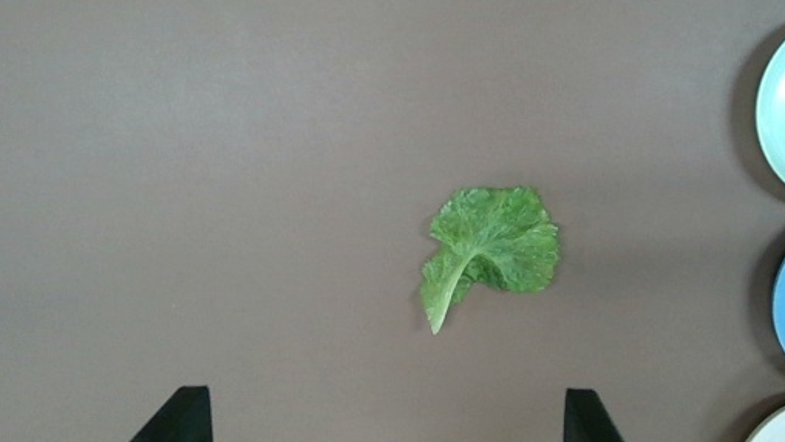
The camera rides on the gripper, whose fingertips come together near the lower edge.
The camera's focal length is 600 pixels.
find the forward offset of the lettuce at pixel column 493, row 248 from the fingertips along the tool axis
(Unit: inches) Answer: About 17.4 inches along the axis.
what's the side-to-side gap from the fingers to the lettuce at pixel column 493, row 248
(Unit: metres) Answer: From here, 0.079 metres to the right.
